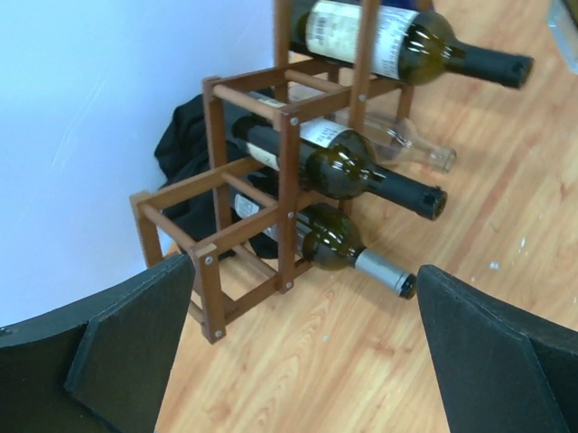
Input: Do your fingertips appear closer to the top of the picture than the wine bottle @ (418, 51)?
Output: No.
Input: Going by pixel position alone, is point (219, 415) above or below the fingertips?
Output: In the frame, point (219, 415) is below the fingertips.
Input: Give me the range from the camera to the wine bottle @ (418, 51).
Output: 0.384 m from the camera.
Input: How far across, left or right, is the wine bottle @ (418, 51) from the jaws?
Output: From here, 0.108 m right.
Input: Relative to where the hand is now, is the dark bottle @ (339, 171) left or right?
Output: It's right for the dark bottle @ (339, 171).
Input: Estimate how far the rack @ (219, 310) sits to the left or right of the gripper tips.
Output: It's 0.088 m left.
